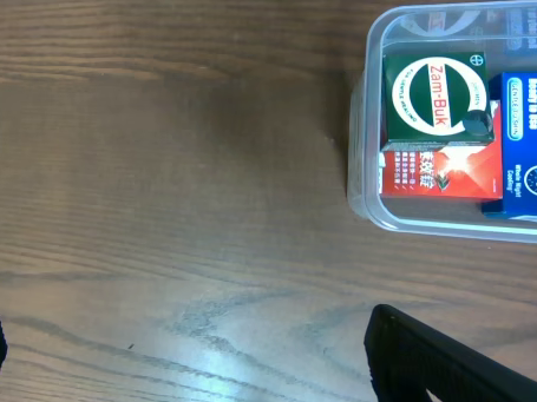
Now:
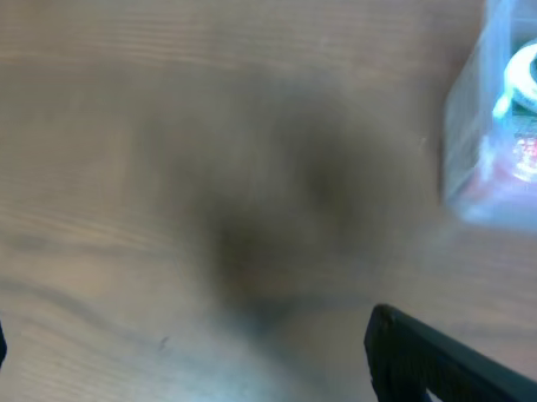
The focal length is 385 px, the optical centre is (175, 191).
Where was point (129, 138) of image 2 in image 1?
[64, 164]
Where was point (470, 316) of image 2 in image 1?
[367, 296]
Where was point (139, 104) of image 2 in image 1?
[67, 126]
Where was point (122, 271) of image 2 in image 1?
[84, 293]
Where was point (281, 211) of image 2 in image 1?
[212, 223]
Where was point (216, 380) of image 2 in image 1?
[177, 372]
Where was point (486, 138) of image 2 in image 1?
[360, 192]
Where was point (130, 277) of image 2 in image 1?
[92, 298]
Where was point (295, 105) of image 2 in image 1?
[215, 113]
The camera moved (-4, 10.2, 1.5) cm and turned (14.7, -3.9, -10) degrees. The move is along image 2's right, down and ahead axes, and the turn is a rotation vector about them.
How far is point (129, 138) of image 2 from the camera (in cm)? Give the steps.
Same point in image 1: (64, 164)
Lens distortion: small
Without the rotation = (64, 164) rotated by (-14.7, 3.9, 10) degrees = (89, 246)
Shift in y = 246 - 138 = 108 px
Pixels from centre = 246 - 191 = 55 px
Depth = (focal length · move down - pixels from centre · move ahead) / shift = (385 · 10.2 - 55 · 1.5) / 108 = (3927 - 82.5) / 108 = 3844.5 / 108 = 35.6 cm
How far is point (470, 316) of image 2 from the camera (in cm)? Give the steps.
Same point in image 1: (367, 296)
Lens distortion: small
Without the rotation = (367, 296) rotated by (-14.7, 3.9, 10) degrees = (394, 461)
Shift in y = 461 - 316 = 145 px
Pixels from centre = 461 - 191 = 270 px
Depth = (focal length · move down - pixels from centre · move ahead) / shift = (385 · 10.2 - 270 · 1.5) / 145 = (3927 - 405) / 145 = 3522 / 145 = 24.3 cm
